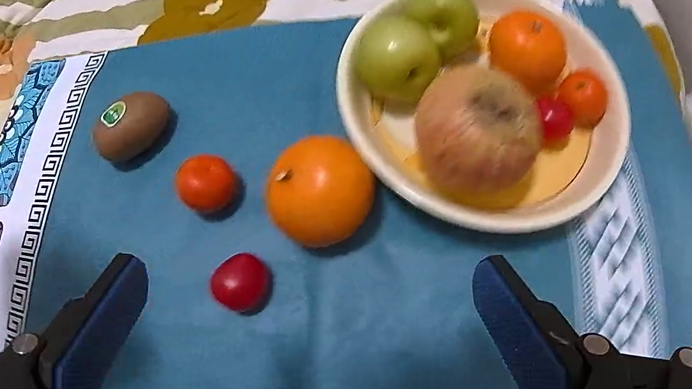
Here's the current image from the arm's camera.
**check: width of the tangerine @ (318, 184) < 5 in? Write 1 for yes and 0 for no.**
1

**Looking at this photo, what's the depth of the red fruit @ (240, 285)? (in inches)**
8.0 in

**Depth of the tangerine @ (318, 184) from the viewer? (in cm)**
19.4 cm

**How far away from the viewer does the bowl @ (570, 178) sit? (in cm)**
20.9 cm

